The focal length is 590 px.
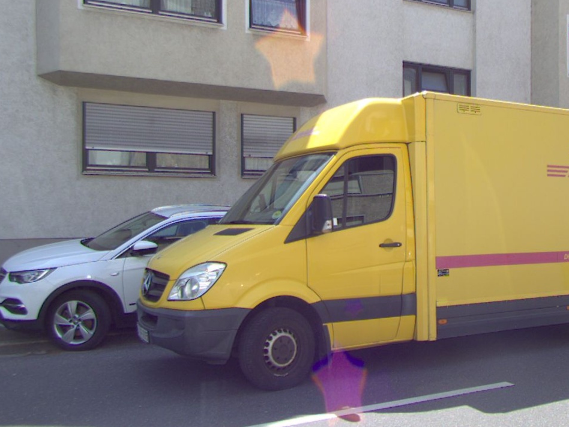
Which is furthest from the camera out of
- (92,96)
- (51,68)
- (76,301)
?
(92,96)

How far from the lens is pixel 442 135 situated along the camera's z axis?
585cm

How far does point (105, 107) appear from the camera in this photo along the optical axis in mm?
11333

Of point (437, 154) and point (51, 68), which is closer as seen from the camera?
point (437, 154)

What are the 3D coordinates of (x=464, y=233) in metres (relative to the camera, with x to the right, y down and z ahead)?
(1.86, 0.20, 5.95)

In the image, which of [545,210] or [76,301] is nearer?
[545,210]

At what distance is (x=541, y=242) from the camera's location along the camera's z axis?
641 centimetres

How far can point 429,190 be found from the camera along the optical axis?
5804mm

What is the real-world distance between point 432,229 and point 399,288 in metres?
0.66

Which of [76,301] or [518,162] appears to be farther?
[76,301]

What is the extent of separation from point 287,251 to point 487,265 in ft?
7.49

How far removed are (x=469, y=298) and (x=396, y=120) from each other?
191 centimetres

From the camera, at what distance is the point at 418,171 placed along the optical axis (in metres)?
5.75

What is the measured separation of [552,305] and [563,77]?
10.3 m

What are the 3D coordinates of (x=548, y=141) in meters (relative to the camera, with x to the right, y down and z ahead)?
(3.01, -0.79, 6.48)

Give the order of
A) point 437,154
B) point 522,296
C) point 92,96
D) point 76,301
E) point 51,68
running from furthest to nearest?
1. point 92,96
2. point 51,68
3. point 76,301
4. point 522,296
5. point 437,154

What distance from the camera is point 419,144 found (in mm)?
5734

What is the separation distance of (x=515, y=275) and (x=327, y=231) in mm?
2347

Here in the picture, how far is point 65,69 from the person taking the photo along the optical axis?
10438mm

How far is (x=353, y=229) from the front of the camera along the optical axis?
551cm

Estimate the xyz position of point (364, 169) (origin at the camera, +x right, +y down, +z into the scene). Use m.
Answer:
(1.09, -0.58, 7.86)

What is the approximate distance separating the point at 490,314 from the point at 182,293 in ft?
10.4

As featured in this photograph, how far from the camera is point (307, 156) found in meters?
5.77
